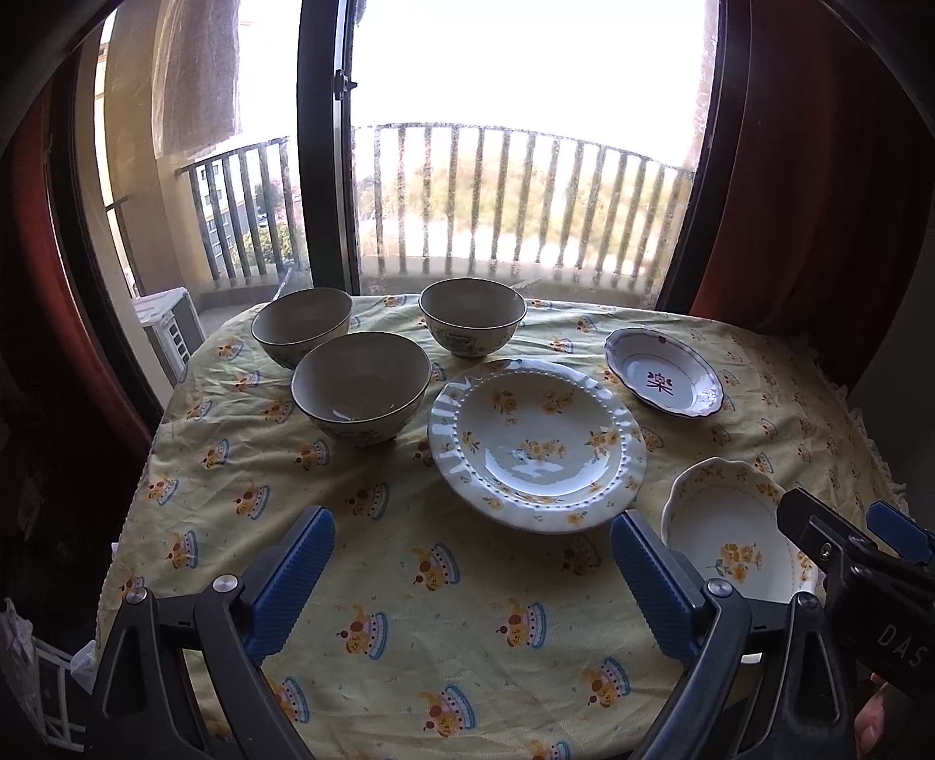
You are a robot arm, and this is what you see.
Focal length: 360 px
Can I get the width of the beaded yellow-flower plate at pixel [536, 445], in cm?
That'd be about 20.1 cm.
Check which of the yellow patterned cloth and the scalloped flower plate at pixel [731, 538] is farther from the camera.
The scalloped flower plate, it's more distant.
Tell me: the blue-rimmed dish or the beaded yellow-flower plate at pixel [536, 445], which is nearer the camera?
The beaded yellow-flower plate is nearer the lens.
